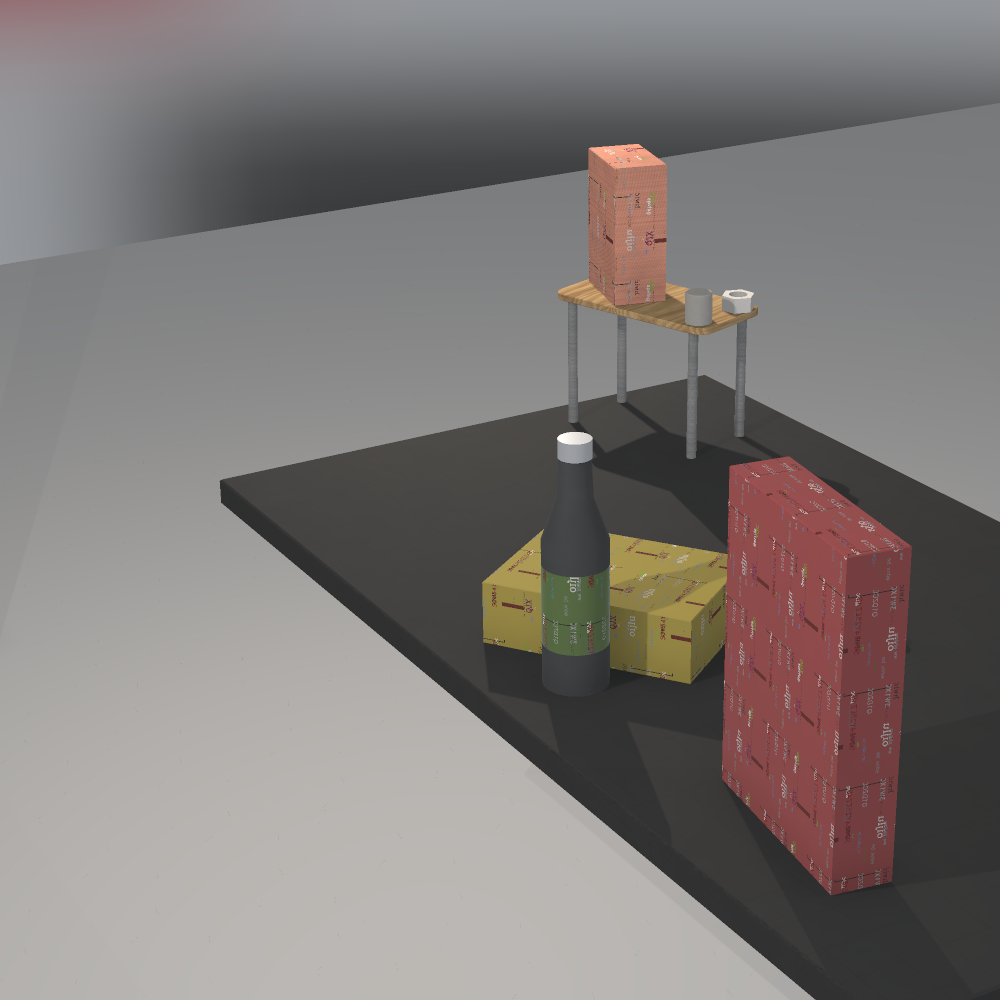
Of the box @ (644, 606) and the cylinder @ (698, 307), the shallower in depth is the box.
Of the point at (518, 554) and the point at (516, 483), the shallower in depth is the point at (518, 554).
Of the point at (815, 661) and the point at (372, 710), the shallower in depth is the point at (815, 661).
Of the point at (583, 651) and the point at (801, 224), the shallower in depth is the point at (583, 651).
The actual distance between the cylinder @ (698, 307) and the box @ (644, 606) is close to 0.5 meters.
